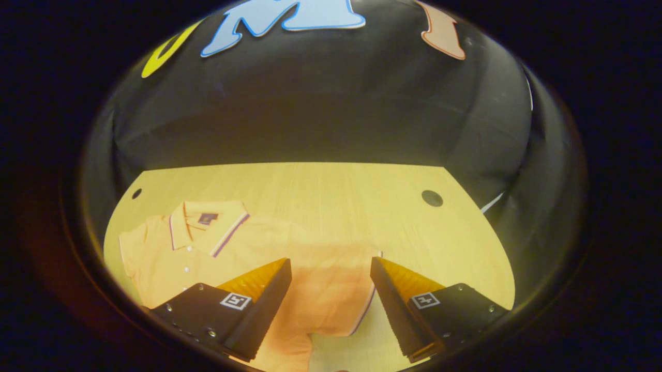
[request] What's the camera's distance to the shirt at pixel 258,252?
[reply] Roughly 20.7 centimeters
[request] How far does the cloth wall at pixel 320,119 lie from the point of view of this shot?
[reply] Roughly 33.0 centimeters
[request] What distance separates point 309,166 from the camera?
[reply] Roughly 40.3 centimeters
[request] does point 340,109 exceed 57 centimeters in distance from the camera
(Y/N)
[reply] N
